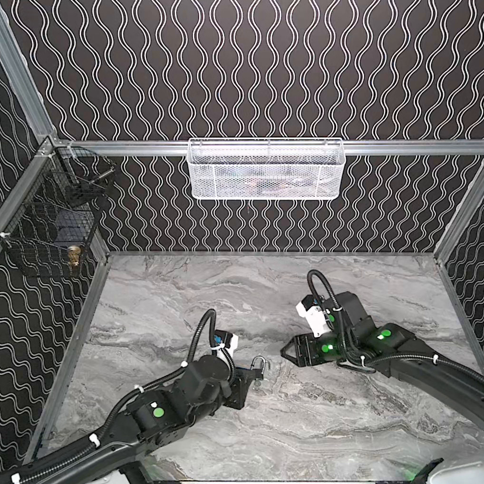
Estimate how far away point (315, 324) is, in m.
0.74
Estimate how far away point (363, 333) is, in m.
0.64
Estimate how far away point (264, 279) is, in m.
1.15
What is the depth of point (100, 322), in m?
1.05
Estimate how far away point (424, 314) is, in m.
1.07
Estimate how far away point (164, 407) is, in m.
0.56
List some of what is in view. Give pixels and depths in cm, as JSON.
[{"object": "black wire basket", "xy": [62, 201], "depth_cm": 101.5}, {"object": "white wire mesh basket", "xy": [266, 163], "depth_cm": 60.2}, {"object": "brass padlock in basket", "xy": [74, 251], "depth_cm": 82.8}]
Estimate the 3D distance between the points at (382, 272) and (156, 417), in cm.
89.2
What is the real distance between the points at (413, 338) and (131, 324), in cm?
77.8
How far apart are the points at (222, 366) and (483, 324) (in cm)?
84.3
